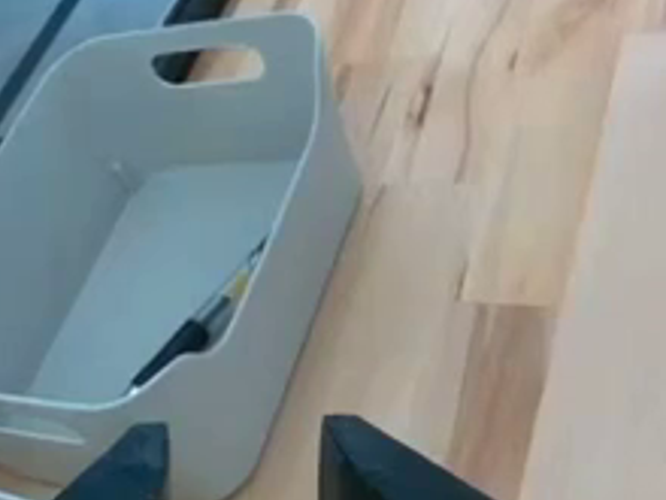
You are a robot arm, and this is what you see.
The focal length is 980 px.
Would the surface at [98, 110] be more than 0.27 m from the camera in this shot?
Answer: Yes
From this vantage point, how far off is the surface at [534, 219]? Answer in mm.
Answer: Approximately 407 mm
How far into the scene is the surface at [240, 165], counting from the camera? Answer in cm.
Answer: Approximately 48.4 cm
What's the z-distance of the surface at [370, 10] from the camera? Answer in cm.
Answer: Approximately 54.0 cm
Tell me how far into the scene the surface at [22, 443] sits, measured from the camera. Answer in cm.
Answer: Approximately 35.1 cm
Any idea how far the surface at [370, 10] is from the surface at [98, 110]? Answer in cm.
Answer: Approximately 16.2 cm
